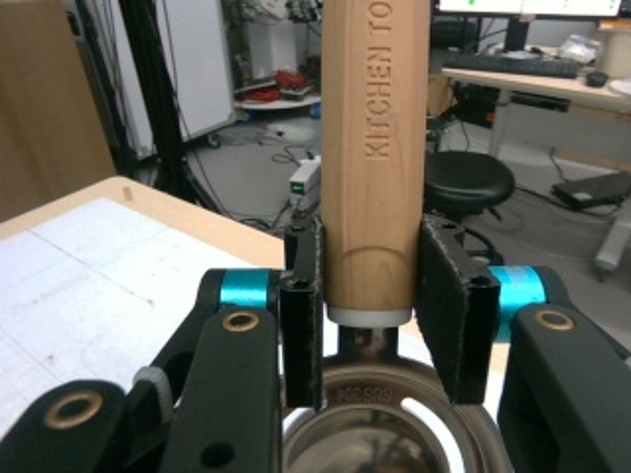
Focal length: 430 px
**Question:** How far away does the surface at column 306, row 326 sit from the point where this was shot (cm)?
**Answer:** 7.5 centimeters

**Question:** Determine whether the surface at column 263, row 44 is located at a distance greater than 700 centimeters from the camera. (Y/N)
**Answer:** N

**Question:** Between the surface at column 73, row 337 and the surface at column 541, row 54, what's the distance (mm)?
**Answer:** 1739 millimeters

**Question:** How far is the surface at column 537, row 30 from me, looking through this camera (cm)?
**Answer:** 182.5 centimeters

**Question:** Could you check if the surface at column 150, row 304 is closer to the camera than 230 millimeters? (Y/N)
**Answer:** N

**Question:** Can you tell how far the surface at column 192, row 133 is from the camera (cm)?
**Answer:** 248.3 centimeters

